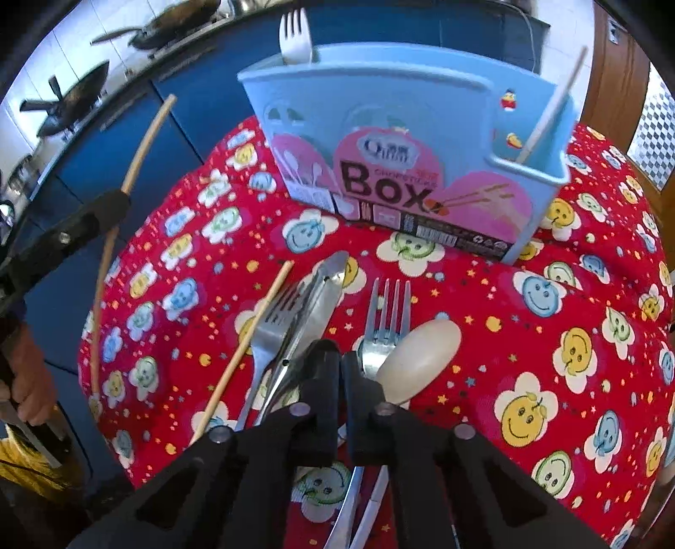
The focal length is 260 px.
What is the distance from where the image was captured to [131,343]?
0.18m

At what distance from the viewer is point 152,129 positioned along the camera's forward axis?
3.49 inches

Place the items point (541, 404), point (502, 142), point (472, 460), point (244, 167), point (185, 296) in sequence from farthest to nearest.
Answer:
point (244, 167)
point (185, 296)
point (502, 142)
point (541, 404)
point (472, 460)

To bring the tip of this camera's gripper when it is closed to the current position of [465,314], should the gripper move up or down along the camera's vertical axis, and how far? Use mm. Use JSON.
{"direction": "up", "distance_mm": 25}

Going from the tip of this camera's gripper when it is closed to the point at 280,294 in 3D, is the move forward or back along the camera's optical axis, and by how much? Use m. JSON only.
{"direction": "forward", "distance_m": 0.032}

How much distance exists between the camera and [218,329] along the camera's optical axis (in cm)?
16.2

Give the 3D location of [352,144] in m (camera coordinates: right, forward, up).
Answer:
(0.008, 0.118, 0.077)

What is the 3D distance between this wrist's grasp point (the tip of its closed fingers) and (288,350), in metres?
0.03

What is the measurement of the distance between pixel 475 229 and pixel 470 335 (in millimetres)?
61

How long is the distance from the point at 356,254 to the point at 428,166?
7.2 cm

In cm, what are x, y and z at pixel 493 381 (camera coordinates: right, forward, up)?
(7.9, 11.0, -4.5)

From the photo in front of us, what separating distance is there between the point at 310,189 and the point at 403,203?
2.78 inches

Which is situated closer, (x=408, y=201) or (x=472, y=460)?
(x=472, y=460)

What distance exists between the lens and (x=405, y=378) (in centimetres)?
11.4

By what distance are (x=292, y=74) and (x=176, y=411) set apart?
21.6cm

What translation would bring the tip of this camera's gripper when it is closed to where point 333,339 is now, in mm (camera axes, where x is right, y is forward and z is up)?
(-3, 12, 11)

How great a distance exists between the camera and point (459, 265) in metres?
0.14

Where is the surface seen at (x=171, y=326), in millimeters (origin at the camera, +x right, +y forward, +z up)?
(-131, 172, -26)

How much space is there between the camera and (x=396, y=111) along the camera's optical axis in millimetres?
91

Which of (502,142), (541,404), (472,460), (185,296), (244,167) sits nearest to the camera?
(472,460)

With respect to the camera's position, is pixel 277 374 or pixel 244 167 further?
pixel 244 167

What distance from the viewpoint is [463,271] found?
0.14 meters

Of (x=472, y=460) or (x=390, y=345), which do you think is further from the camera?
(x=390, y=345)

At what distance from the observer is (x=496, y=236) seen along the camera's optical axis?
0.423 ft

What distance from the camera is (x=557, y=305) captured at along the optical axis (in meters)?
0.11

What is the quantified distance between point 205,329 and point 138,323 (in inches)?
3.57

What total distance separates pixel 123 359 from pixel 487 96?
12.01 inches
